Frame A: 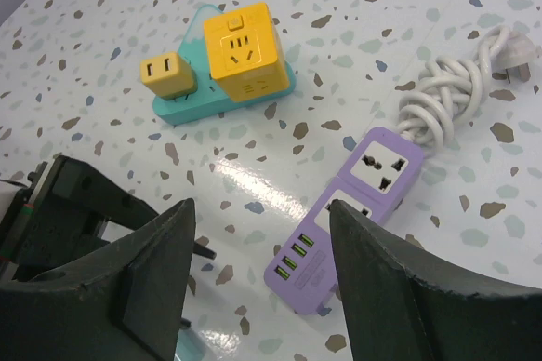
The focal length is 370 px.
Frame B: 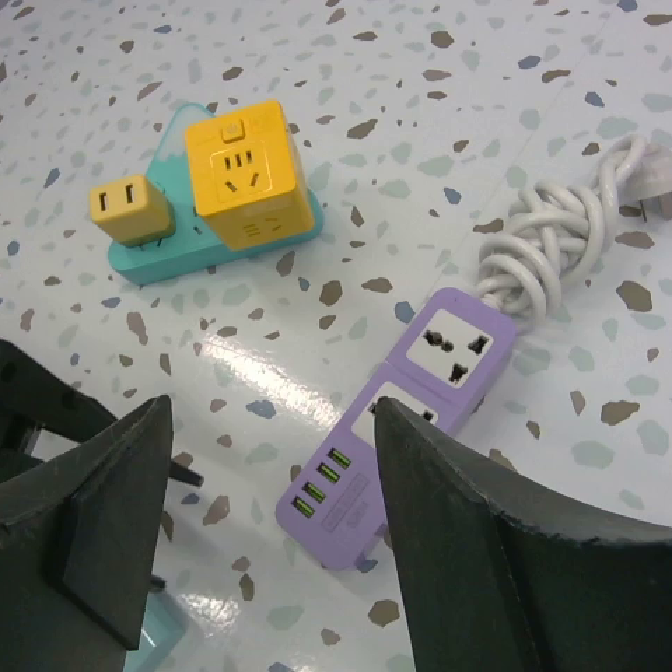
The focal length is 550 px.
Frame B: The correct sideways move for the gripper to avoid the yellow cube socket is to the right.
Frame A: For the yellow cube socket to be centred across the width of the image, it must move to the right.
